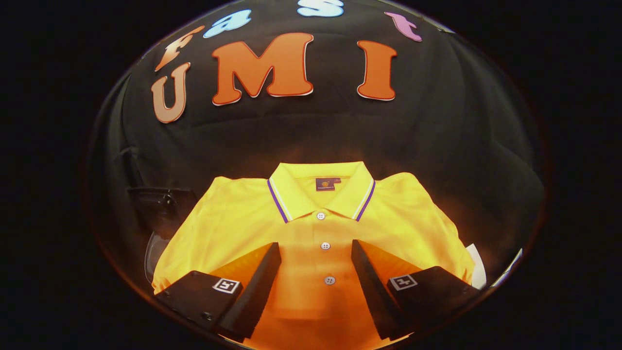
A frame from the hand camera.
1. farther from camera: pixel 195,113 than pixel 233,179?
no
2. How much is the distance from pixel 403,147 to pixel 305,83 in inches? Write numbers in words.
twenty inches
3. Between pixel 305,83 and pixel 412,120, which is at greater depth?
pixel 412,120
4. Next: pixel 228,98 or pixel 403,147, which is closer to the camera?
pixel 228,98
5. depth of pixel 290,134
Report lengths in inches. Write numbers in words.
twenty-two inches
6. How far is pixel 412,120 away from pixel 228,98 in inches? Write numbers in words.
thirty inches
